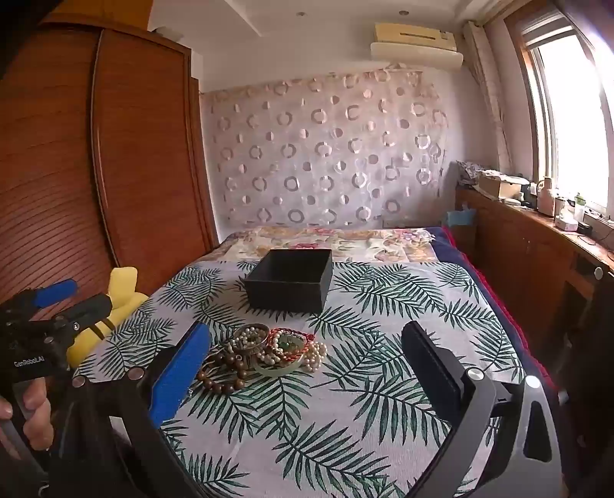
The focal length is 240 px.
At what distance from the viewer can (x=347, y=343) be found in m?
0.299

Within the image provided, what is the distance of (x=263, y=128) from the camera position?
6.499 ft

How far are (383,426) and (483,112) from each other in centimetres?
265.5

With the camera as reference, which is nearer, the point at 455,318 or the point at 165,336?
the point at 455,318

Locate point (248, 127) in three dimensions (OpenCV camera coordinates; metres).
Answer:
(-0.553, -1.270, 1.994)

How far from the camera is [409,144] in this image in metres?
1.805

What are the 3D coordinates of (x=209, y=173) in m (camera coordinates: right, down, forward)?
(-1.021, -0.898, 2.240)

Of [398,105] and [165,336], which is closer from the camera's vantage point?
[165,336]

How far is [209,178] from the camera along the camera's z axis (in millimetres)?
2264

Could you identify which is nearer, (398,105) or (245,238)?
(245,238)

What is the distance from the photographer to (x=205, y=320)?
37.1 centimetres

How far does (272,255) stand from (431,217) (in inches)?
80.70

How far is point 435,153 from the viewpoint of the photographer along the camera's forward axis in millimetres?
1779

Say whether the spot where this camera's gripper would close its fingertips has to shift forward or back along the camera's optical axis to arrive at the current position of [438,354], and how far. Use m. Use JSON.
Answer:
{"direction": "back", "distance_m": 0.055}

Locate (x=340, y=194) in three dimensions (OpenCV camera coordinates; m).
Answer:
(0.319, -0.592, 2.137)

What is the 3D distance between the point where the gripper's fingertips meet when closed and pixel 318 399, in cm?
15.3

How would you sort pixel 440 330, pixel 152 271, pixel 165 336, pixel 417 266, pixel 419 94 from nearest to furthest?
pixel 440 330 < pixel 165 336 < pixel 417 266 < pixel 152 271 < pixel 419 94

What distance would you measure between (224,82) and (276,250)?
236.3 centimetres

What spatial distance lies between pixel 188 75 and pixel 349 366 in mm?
1712

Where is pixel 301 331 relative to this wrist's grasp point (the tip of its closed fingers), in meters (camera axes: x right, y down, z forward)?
(-0.007, 0.070, 0.202)

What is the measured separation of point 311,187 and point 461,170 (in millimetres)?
1468

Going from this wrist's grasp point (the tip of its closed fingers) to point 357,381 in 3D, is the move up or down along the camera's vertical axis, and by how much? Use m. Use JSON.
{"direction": "down", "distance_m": 0.105}

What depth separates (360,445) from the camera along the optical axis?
0.167 metres

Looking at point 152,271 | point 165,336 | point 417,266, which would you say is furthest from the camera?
point 152,271

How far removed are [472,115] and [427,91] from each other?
51.4 centimetres

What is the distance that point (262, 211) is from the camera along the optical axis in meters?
2.330

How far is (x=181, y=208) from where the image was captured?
1.214m
